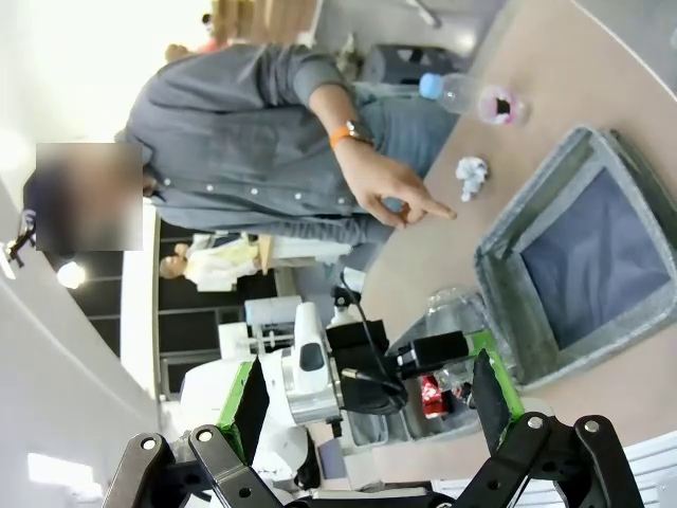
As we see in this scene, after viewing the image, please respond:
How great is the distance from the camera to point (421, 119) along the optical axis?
80.6 cm

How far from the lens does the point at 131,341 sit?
5.456 m

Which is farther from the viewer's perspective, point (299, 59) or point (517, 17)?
point (299, 59)

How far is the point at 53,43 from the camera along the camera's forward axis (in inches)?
95.82

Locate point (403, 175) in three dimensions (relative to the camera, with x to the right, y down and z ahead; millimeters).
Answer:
(96, -126, 535)

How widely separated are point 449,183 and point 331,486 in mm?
2082

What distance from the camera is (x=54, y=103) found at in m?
3.017

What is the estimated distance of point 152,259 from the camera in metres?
6.041

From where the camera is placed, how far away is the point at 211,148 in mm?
718

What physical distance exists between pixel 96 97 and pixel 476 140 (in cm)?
401.6

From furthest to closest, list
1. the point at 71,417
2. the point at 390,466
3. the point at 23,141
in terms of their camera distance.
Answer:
the point at 23,141 > the point at 71,417 > the point at 390,466

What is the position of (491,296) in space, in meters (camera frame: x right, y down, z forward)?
(0.221, 0.047, 0.521)

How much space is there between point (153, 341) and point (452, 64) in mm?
5752

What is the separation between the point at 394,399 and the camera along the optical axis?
0.370 metres

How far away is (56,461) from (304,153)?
267.5 cm

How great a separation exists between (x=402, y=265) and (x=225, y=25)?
222.1cm

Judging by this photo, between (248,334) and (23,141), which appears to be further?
(248,334)

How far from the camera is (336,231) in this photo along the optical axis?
96.5cm

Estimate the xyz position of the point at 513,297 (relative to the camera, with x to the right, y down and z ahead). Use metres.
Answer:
(0.262, 0.050, 0.530)

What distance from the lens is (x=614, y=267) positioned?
37.7 centimetres

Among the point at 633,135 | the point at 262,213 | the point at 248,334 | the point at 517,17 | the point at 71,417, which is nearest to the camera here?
the point at 633,135

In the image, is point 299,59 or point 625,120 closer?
point 625,120

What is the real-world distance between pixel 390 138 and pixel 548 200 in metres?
0.431
